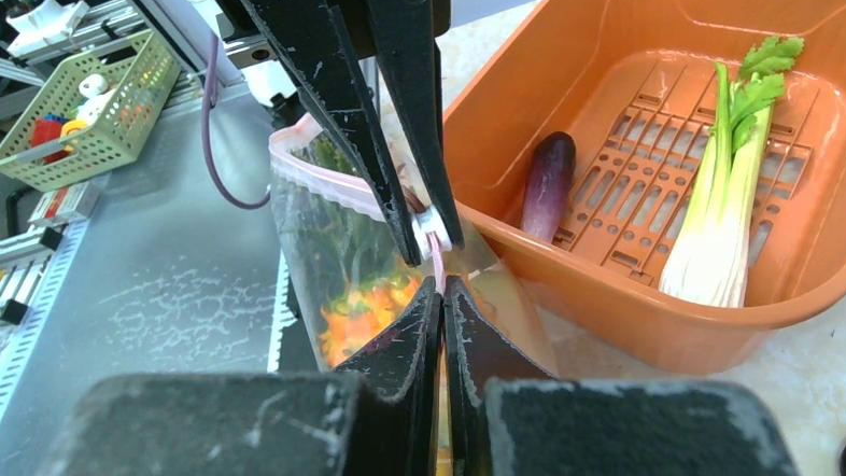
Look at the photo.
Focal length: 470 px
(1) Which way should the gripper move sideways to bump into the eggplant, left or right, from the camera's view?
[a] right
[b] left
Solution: [a]
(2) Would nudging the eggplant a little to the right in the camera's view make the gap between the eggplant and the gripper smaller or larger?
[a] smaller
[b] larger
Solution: [b]
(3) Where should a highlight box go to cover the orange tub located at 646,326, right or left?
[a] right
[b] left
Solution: [a]
